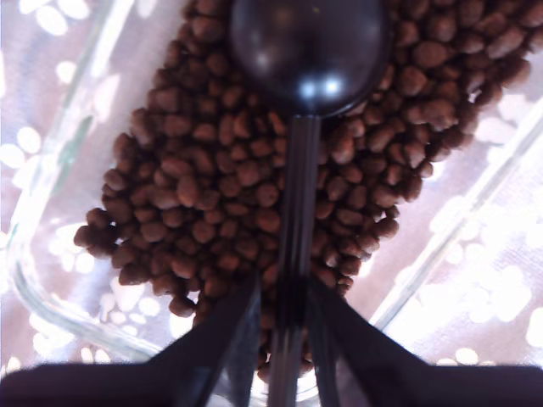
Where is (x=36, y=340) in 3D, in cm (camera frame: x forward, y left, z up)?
(19.9, 12.4, -7.0)

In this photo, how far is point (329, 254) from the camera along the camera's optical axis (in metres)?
0.140

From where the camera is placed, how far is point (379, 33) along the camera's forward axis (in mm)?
103

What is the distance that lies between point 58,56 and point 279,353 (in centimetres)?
14.7

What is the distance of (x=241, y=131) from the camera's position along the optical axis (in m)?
0.128

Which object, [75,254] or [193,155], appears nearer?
[193,155]

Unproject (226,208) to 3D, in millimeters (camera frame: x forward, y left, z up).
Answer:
(137, 18, -1)

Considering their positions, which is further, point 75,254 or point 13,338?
point 13,338

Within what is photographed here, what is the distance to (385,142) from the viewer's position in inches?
5.15

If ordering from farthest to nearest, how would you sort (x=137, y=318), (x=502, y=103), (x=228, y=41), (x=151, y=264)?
(x=137, y=318), (x=502, y=103), (x=151, y=264), (x=228, y=41)

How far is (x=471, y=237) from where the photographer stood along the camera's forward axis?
0.183 metres

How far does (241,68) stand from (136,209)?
2.63 inches

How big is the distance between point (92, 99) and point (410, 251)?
0.159 metres

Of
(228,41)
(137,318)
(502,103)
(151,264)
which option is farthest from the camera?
(137,318)

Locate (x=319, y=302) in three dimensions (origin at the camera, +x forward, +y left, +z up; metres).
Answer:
(0.106, -0.012, -0.027)

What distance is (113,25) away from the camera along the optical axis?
0.156 m

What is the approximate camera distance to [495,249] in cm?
18.6

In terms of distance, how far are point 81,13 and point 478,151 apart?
17.7 centimetres

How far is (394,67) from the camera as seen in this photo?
0.125 m

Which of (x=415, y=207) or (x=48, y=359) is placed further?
(x=48, y=359)

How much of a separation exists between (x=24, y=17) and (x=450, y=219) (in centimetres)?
20.4

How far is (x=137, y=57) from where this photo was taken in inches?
6.20

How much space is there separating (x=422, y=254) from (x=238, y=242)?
96 mm
